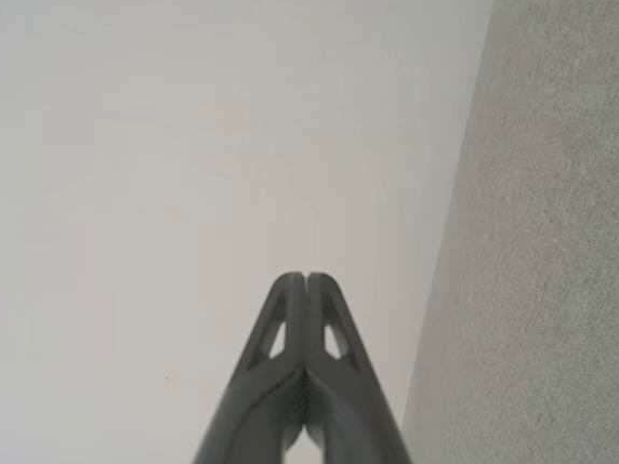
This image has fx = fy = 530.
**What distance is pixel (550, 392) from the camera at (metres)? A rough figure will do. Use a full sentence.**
Looking through the camera, pixel (550, 392) is about 0.25 m away.

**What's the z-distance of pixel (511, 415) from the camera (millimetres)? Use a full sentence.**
The camera is separated from pixel (511, 415) by 295 mm.

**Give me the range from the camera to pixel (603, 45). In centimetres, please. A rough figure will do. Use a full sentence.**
From the lens, pixel (603, 45) is about 20 cm away.

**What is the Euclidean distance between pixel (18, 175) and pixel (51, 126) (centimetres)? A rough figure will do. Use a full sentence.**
The vector from pixel (18, 175) to pixel (51, 126) has a length of 7 cm.

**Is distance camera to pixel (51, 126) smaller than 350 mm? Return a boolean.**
false

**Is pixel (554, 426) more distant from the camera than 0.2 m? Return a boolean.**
true

